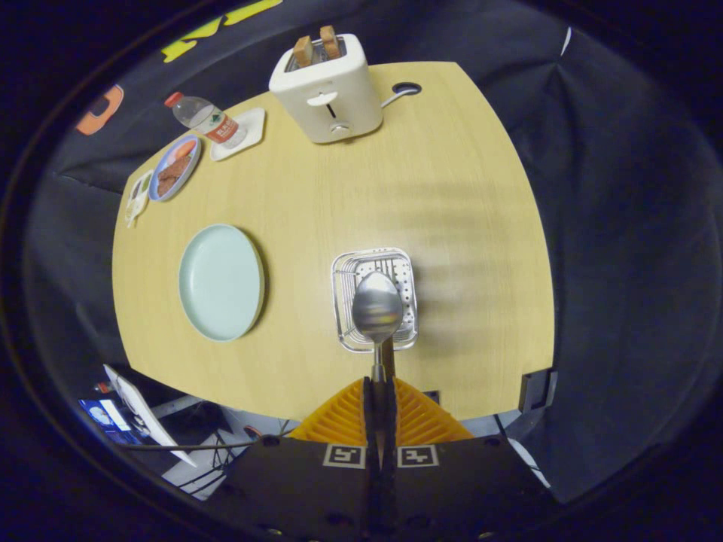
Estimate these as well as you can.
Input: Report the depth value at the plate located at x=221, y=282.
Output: 363 millimetres.
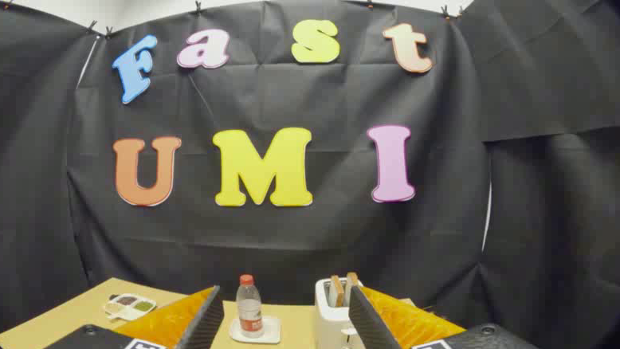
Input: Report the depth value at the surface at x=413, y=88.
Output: 900 millimetres.
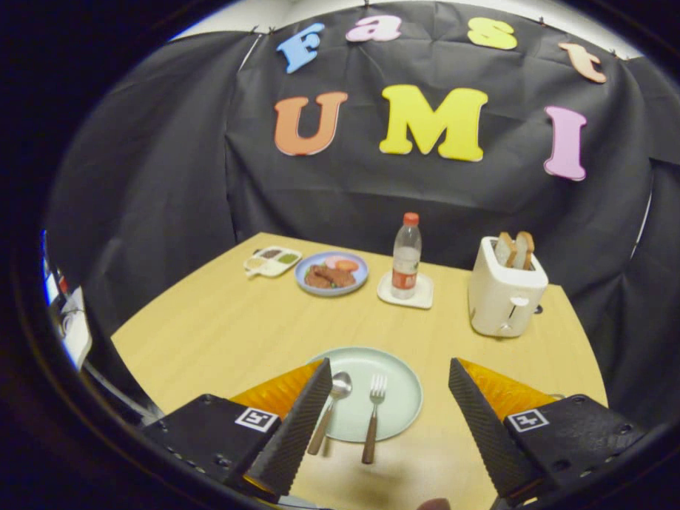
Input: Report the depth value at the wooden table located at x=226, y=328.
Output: 473 millimetres.
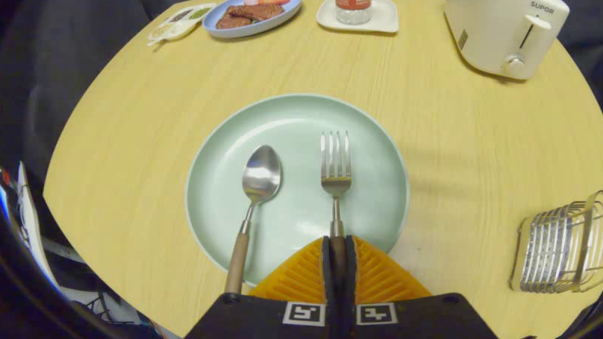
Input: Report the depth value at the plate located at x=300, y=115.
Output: 246 millimetres.
